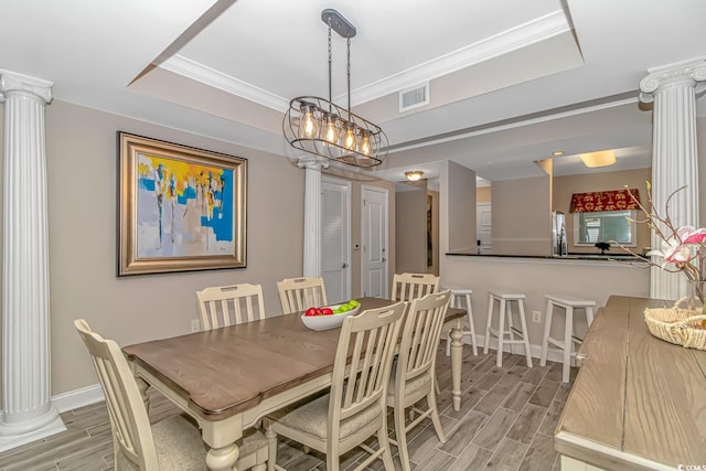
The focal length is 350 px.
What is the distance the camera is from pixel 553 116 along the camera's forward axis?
3295mm

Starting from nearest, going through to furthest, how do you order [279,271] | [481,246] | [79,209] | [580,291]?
[79,209] < [580,291] < [279,271] < [481,246]

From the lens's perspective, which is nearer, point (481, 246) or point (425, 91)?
point (425, 91)

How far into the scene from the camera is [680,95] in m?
2.12

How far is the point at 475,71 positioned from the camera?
8.16 ft

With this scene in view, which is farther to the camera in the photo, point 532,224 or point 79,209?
point 532,224

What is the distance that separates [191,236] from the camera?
10.7ft

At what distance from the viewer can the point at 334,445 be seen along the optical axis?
1479mm

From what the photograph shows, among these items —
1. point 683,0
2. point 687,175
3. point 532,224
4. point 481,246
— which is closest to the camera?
point 683,0

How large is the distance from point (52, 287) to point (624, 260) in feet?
15.2

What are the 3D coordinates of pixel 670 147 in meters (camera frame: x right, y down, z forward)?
(1.99, -0.55, 2.17)

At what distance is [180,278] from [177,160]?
3.57ft

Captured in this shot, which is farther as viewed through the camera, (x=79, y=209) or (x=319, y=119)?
(x=79, y=209)

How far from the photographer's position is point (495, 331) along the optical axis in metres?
3.76

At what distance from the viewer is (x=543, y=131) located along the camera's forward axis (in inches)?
137

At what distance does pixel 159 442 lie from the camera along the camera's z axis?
1.41m

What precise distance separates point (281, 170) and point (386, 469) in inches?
128

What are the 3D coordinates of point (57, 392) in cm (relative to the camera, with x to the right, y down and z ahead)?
(-220, 117, 259)

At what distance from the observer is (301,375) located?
4.74 feet

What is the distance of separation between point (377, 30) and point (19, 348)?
10.2ft

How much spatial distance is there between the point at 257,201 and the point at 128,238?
4.40 ft

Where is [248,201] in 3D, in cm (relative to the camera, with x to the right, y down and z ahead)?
(-114, -37, 378)

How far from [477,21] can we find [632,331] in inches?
75.0
